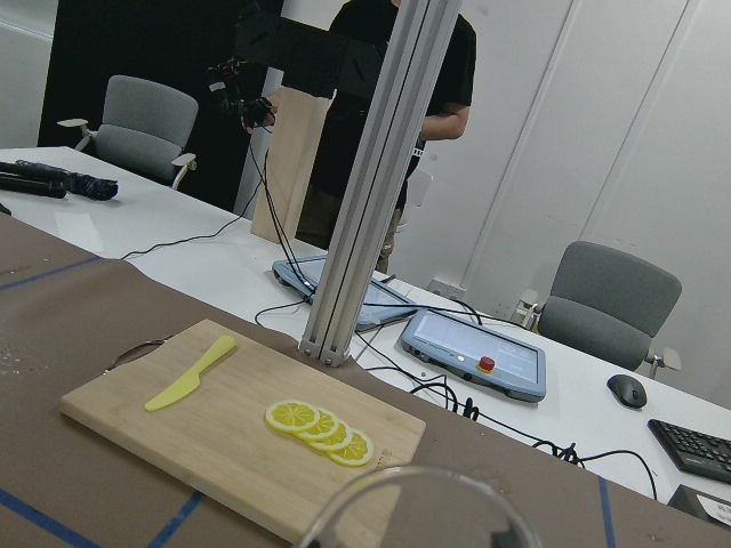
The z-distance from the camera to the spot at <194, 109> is 257 cm.
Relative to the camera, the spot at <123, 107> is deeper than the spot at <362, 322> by 152 cm.
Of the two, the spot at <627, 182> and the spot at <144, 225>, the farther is the spot at <627, 182>.
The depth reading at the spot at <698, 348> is 244 cm.
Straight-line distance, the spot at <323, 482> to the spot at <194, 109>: 242 cm.
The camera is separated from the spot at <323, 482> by 51 cm.
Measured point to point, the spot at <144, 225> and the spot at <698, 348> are 242 cm apart.
